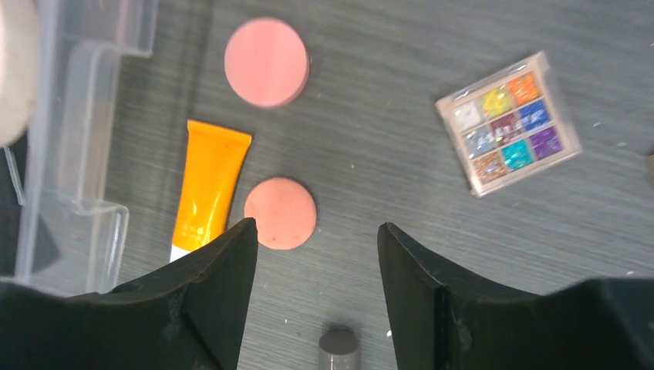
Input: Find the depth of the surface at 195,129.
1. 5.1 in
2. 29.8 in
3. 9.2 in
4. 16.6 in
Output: 3.
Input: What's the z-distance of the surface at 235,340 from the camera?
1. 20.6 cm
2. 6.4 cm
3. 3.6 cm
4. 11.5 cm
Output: 4.
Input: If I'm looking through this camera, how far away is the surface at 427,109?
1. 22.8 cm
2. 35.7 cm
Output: 1.
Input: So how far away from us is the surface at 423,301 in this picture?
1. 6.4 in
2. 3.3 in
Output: 2.
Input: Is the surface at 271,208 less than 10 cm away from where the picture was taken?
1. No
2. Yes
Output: 1.
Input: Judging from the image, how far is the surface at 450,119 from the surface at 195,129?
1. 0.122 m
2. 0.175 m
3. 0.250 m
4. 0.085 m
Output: 2.
